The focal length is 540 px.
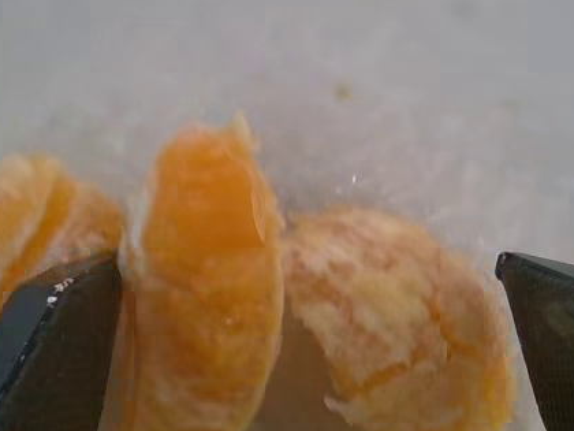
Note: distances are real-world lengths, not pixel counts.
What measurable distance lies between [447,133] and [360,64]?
2.8 centimetres

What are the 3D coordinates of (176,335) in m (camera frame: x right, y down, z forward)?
(-0.018, 0.019, 0.085)

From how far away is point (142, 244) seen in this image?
8.8cm

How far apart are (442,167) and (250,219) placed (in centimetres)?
6.4

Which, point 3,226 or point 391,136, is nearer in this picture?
point 3,226

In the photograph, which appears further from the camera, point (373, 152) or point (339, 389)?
point (373, 152)

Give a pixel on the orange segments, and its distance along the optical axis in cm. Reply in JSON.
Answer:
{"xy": [204, 309], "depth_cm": 8.5}

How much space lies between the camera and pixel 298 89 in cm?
13.5

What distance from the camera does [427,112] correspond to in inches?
5.40

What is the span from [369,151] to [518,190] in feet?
0.122

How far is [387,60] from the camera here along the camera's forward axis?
0.463 feet

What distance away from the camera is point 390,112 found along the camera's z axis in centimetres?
13.6

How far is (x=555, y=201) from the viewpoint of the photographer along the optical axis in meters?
0.132

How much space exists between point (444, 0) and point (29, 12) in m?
0.109

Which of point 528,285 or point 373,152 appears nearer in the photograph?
point 528,285

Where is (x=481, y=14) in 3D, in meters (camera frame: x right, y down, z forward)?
(0.053, -0.055, 0.150)

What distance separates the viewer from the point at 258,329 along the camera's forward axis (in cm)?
8.6

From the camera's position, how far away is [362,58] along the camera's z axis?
0.141 m
